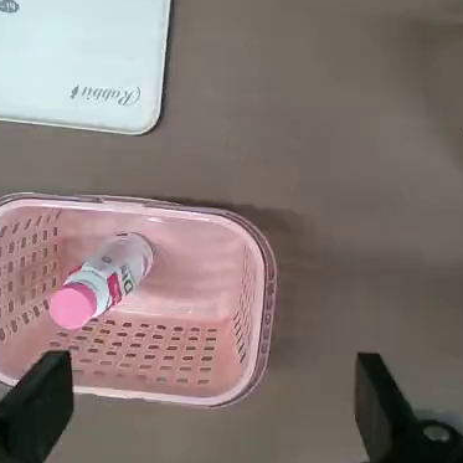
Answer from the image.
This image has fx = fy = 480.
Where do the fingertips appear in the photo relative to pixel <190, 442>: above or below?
In the photo, the fingertips are above pixel <190, 442>.

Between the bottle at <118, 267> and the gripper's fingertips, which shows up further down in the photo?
In the photo, the gripper's fingertips appear further down.

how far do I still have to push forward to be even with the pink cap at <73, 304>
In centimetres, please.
About 26 centimetres.

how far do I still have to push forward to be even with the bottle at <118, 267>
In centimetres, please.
About 34 centimetres.

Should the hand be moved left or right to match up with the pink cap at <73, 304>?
Pretty sure it's left.

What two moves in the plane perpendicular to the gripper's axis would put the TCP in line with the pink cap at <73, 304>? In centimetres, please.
You'd move 15 centimetres to the left and 7 centimetres down.

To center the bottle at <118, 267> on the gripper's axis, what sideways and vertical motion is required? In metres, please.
The alignment correction needed for the bottle at <118, 267> in the gripper's frame is 0.13 metres to the left and 0.06 metres down.

